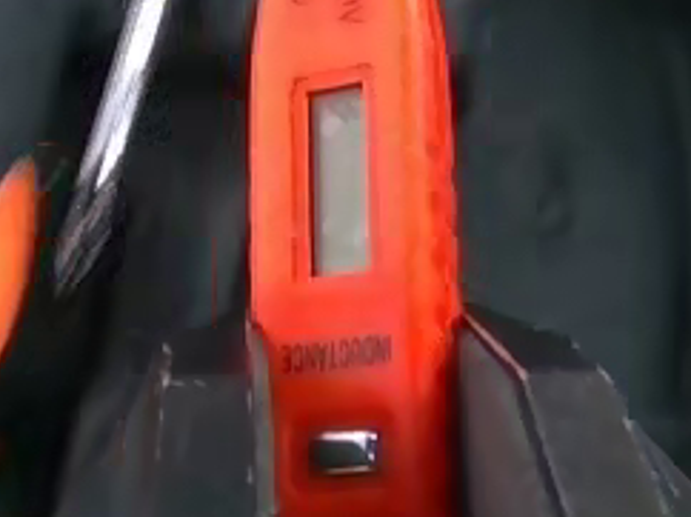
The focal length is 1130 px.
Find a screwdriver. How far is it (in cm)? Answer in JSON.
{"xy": [355, 227], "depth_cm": 9.2}
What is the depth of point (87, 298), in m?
0.141
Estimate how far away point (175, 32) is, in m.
0.159
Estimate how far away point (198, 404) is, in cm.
7.6
